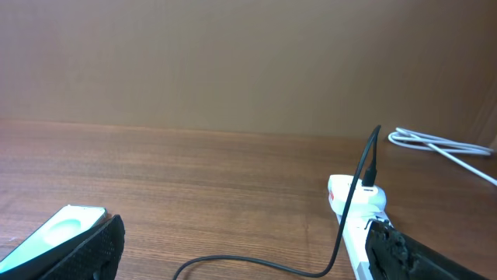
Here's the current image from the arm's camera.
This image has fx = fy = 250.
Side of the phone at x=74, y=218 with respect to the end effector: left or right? Left
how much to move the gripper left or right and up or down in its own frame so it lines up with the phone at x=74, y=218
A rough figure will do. Left 0.24 m / down 0.17 m
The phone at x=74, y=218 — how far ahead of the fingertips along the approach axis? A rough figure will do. Approx. 0.19 m
